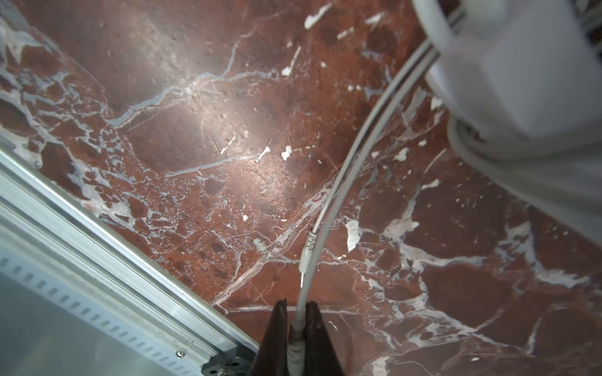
Which is the more faraway one, the spot at pixel (123, 24) or the spot at pixel (99, 221)?
the spot at pixel (99, 221)
I'd like the distance from the camera to the spot at pixel (219, 287).
18.9cm
Which one is more distant from the lens: the spot at pixel (133, 54) or the spot at pixel (127, 197)?
the spot at pixel (127, 197)
Give me the direct distance from the spot at pixel (123, 24) to the spot at pixel (127, 197).
10.0cm
the spot at pixel (73, 107) further from lens than the spot at pixel (232, 344)
Write 1 for yes and 0 for no.
0
